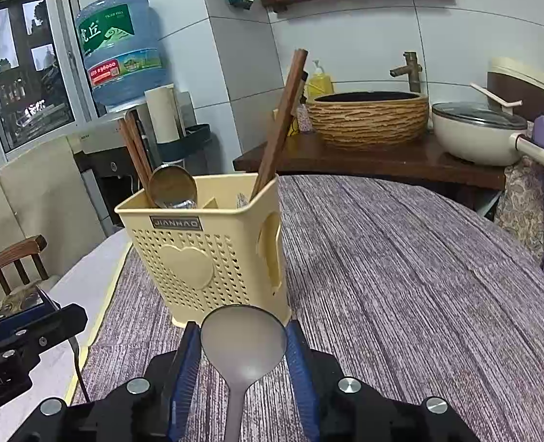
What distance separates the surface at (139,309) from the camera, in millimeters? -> About 353 millimeters from the camera.
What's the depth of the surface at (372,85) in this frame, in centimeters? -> I'd estimate 102.6 centimeters.
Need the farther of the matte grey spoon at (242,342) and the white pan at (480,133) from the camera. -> Probably the white pan.
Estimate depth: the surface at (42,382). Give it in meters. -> 0.241 meters from the camera.
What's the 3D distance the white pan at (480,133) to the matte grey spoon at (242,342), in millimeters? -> The distance is about 706 millimeters.
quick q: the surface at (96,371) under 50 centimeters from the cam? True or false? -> true
